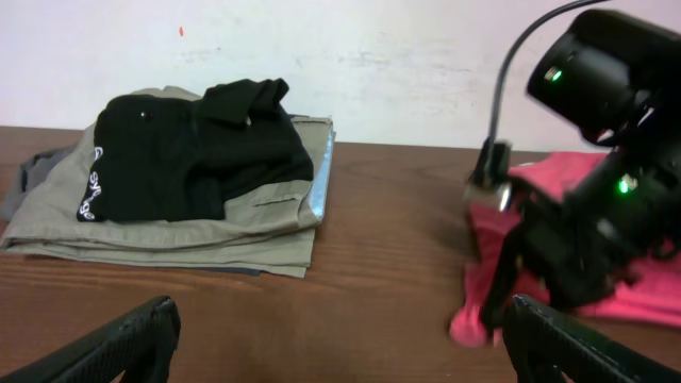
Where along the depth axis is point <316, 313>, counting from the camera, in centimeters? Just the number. 29.6
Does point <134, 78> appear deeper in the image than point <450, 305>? yes
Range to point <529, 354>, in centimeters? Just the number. 8.5
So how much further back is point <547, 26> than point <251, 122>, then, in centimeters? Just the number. 13.0
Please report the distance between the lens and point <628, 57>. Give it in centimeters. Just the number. 20.4
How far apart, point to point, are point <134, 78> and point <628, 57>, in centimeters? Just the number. 59.6
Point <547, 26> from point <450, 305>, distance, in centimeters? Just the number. 46.5
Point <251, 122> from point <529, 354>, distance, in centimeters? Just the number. 36.2
